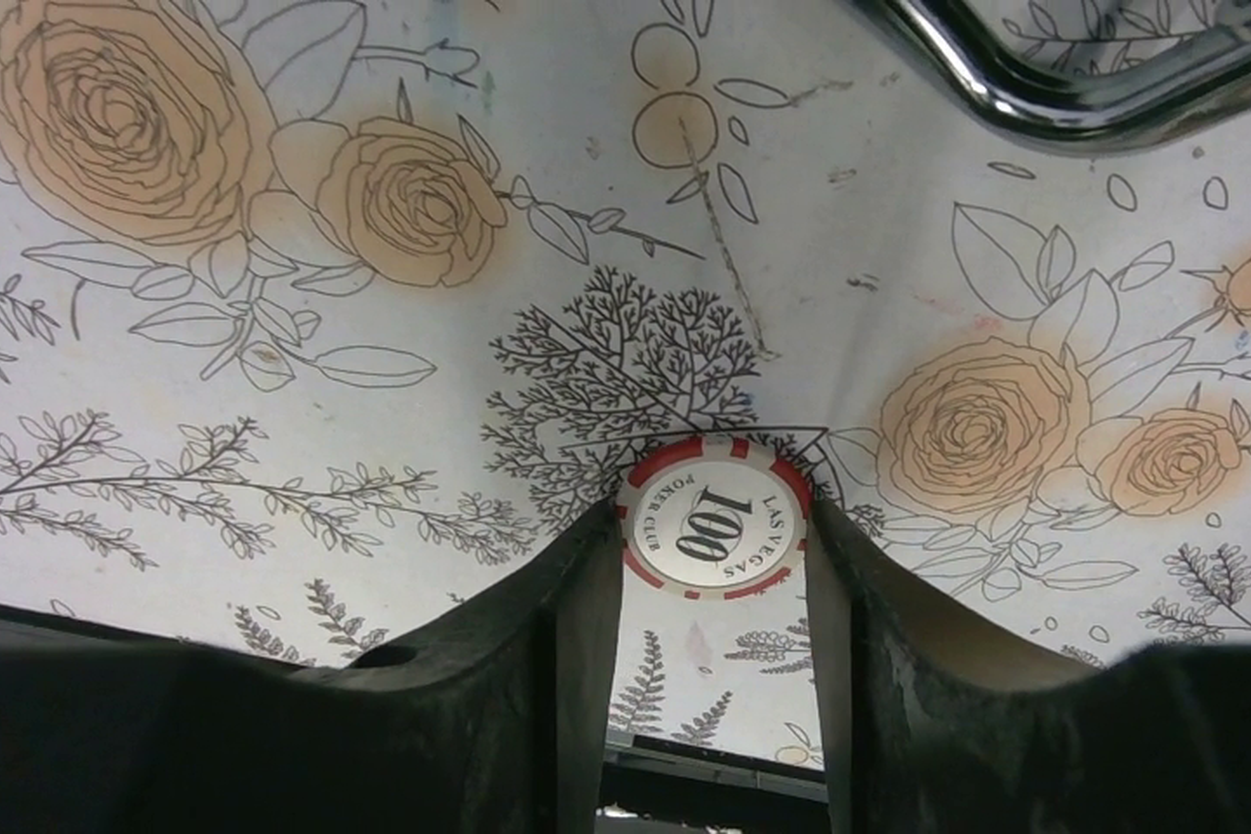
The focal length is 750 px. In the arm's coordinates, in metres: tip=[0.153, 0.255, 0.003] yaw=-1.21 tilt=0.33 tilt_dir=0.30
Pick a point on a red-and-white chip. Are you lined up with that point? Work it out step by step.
Red-and-white chip: pixel (713, 496)
Where the gripper would land: (713, 510)
Offset right in the picture ≈ -0.001 m
Offset up in the picture ≈ 0.009 m
Picture right, in the arm's axes = (cos(yaw), sin(yaw)) = (cos(-1.21), sin(-1.21)) = (0.353, -0.936)
Picture up, in the arm's axes = (-sin(yaw), cos(yaw)) = (0.936, 0.353)
Move = offset right * picture right + offset up * picture up = -0.001 * (0.353, -0.936) + 0.009 * (0.936, 0.353) = (0.008, 0.004) m
Target = tip + move = (0.153, 0.255) + (0.008, 0.004) = (0.161, 0.259) m
Distance to move = sqrt(0.008^2 + 0.004^2) = 0.009 m
Lined up (within 0.02 m)? 0.009 < 0.02, so yes
